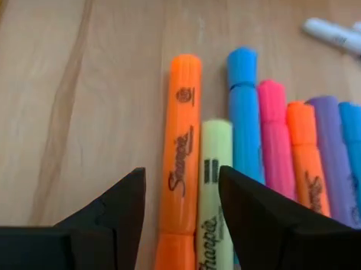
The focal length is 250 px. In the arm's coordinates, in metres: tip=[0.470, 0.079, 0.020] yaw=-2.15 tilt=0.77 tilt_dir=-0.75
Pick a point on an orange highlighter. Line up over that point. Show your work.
Orange highlighter: pixel (182, 163)
Spot straight below the gripper: (180, 175)
Offset right in the image ≈ 0.001 m
Offset up in the image ≈ 0.006 m
Image right, in the arm's axes = (cos(yaw), sin(yaw)) = (cos(-2.15), sin(-2.15)) = (-0.547, -0.837)
Image up, in the arm's axes = (-sin(yaw), cos(yaw)) = (0.837, -0.547)
Move = offset right * image right + offset up * image up = 0.001 * (-0.547, -0.837) + 0.006 * (0.837, -0.547) = (0.004, -0.004) m
Goal = tip + move = (0.470, 0.079) + (0.004, -0.004) = (0.474, 0.075) m
Distance to move = sqrt(0.004^2 + (-0.004)^2) = 0.006 m
Already lined up (within 0.02 m)? 0.006 < 0.02, so yes
